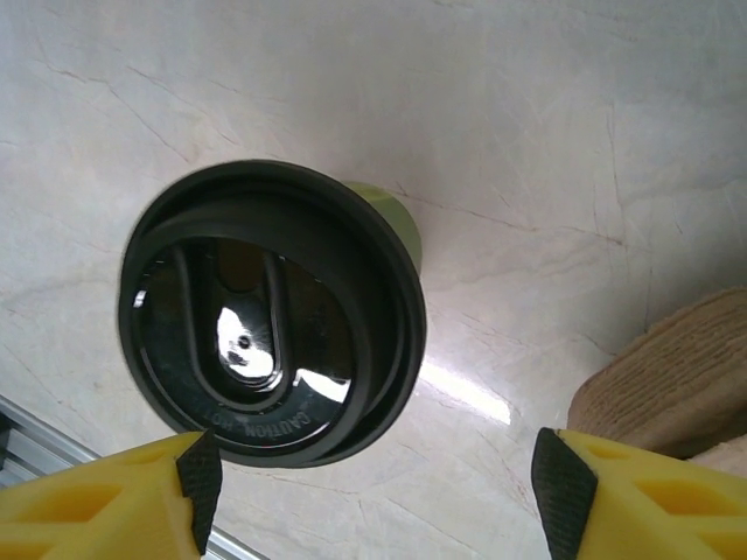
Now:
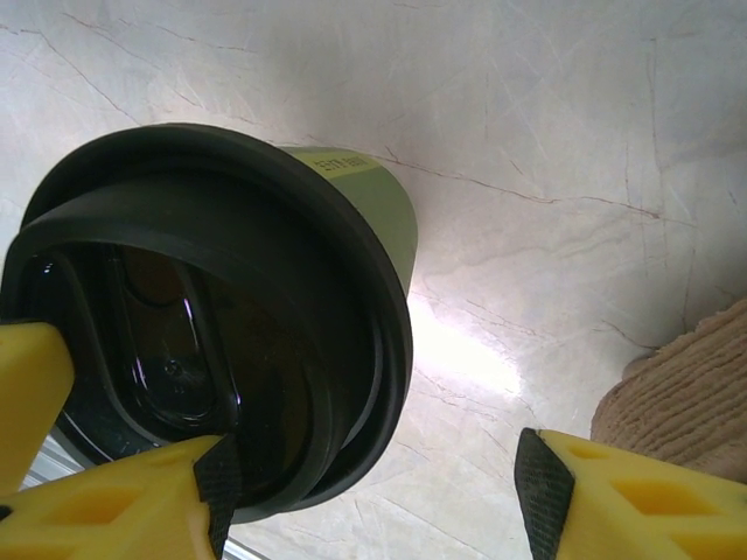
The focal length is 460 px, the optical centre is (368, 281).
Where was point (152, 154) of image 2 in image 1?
[241, 181]
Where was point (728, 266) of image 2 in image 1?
[679, 285]
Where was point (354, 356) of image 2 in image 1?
[385, 329]
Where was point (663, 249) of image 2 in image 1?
[626, 270]
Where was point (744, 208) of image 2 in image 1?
[688, 237]
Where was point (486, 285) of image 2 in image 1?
[479, 300]
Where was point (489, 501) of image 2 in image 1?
[482, 499]
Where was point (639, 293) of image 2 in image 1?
[608, 308]
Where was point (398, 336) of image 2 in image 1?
[417, 317]
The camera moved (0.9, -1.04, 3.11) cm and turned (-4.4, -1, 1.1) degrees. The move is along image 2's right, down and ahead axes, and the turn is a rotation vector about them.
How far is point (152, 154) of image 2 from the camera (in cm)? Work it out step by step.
Match in image 1: (241, 181)
Lens distortion: small
Corrected for the turn = (241, 181) rotated by (4.4, 1, -1.1) degrees = (245, 146)
Disparity in x = 245 - 152 = 93 px
Pixels from centre = 245 - 368 = -123 px
Depth = (focal length × move right - pixels from centre × move ahead) / disparity = (460 × 0.9 - (-123) × 3.11) / 93 = (414 - (-382.53)) / 93 = 796.53 / 93 = 8.6 cm
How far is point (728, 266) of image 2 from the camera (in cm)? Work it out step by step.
Match in image 1: (679, 285)
Lens distortion: small
Corrected for the turn = (679, 285) rotated by (4.4, 1, -1.1) degrees = (691, 243)
Disparity in x = 691 - 728 = -37 px
Pixels from centre = 691 - 368 = 323 px
Depth = (focal length × move right - pixels from centre × move ahead) / disparity = (460 × 0.9 - 323 × 3.11) / (-37) = (414 - 1004.53) / (-37) = -590.53 / (-37) = 16.0 cm
